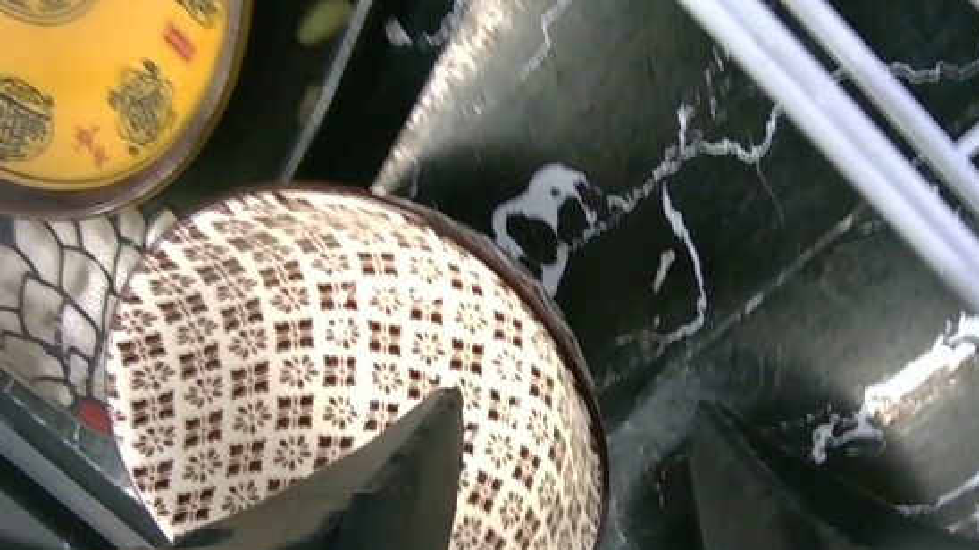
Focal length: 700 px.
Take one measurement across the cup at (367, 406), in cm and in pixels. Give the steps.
True size ~ 10.9 cm
Edge pixels: (126, 288), (601, 521)
Size in the image = sqrt((601 - 126)**2 + (521 - 288)**2) = 529 px
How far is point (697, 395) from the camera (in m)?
0.19
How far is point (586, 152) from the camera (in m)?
0.18
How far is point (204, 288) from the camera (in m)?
0.15
